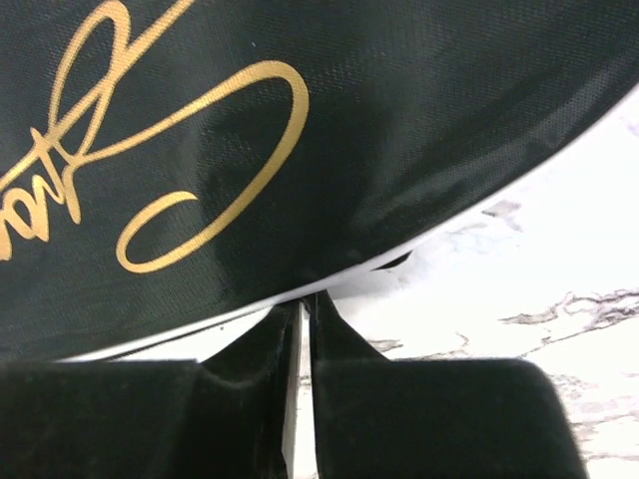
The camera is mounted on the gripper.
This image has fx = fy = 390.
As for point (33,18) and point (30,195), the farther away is point (30,195).
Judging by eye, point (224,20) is 102mm from the camera.
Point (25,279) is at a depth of 148mm.
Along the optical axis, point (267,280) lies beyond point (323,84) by 28mm.
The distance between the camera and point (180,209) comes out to 129mm.
